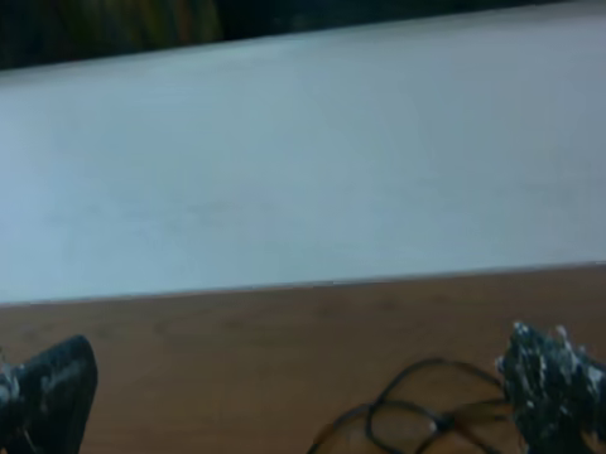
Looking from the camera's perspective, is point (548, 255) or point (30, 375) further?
point (548, 255)

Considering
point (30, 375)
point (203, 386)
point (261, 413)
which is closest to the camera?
point (30, 375)

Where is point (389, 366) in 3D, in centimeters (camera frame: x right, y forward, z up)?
(9.8, 46.7, -15.8)

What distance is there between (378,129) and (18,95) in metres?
0.517

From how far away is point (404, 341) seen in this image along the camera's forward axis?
0.506 meters

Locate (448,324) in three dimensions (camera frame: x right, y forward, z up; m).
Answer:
(0.186, 0.529, -0.125)

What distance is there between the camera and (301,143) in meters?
0.583

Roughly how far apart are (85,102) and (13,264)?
305mm

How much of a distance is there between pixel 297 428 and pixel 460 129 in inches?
17.38

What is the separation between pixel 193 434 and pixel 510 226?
519mm

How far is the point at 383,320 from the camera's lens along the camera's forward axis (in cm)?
55.0

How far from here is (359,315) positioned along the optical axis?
1.864ft

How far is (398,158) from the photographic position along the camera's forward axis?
1.939ft

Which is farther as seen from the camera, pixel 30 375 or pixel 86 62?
pixel 86 62

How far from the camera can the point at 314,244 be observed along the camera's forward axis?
632mm

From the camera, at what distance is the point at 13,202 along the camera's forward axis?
62.1 centimetres

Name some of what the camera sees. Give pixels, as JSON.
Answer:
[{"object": "pale band", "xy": [293, 177]}]

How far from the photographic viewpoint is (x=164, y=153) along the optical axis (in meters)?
0.589
